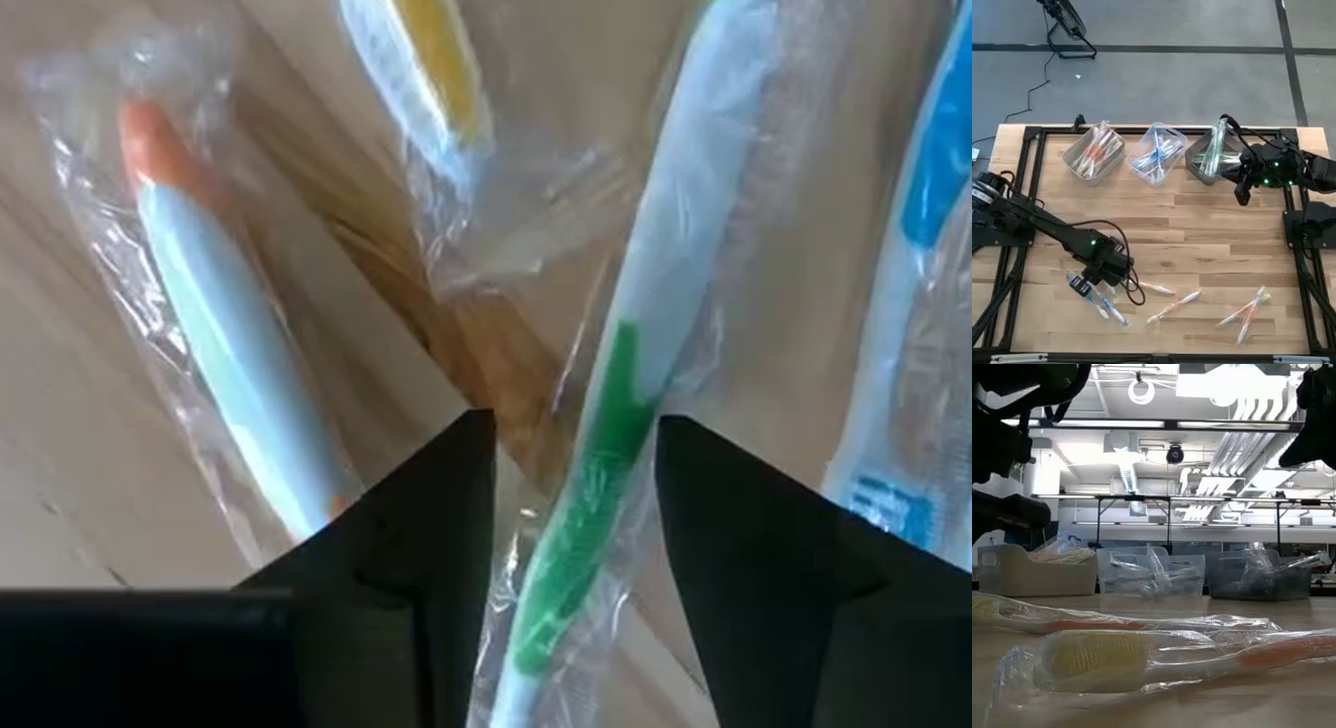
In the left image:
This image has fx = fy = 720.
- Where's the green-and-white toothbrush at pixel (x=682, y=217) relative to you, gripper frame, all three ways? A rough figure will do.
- right by 1cm / up by 4cm / forward by 1cm
